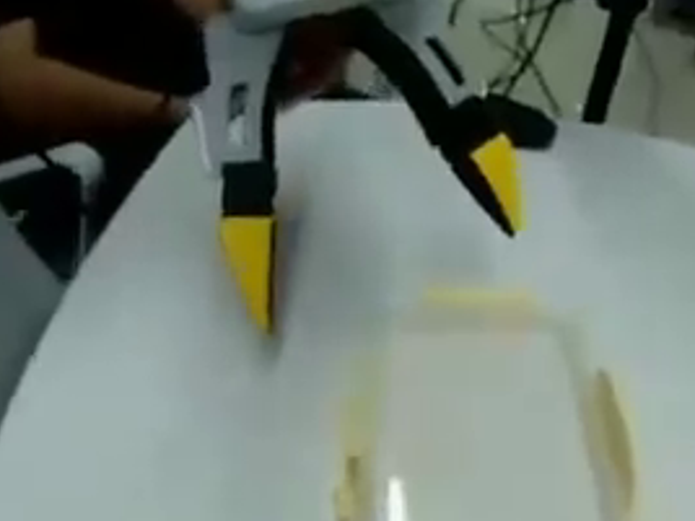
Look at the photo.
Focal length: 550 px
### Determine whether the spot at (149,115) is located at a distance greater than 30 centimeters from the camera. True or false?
true

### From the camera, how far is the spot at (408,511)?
The spot at (408,511) has a depth from the camera of 18.7 centimeters.

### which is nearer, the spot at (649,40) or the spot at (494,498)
Looking at the spot at (649,40) and the spot at (494,498), the camera sits closer to the spot at (494,498).

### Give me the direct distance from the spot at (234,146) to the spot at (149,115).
The direct distance between the spot at (234,146) and the spot at (149,115) works out to 49.3 centimeters.

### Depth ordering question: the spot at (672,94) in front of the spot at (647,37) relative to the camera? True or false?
true

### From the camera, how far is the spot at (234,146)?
The camera depth at the spot at (234,146) is 22.7 centimeters.

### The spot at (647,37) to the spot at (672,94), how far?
The spot at (647,37) and the spot at (672,94) are 161.8 centimeters apart.

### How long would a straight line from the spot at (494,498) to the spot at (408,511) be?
A string stretched from the spot at (494,498) to the spot at (408,511) would measure 3.4 centimeters.

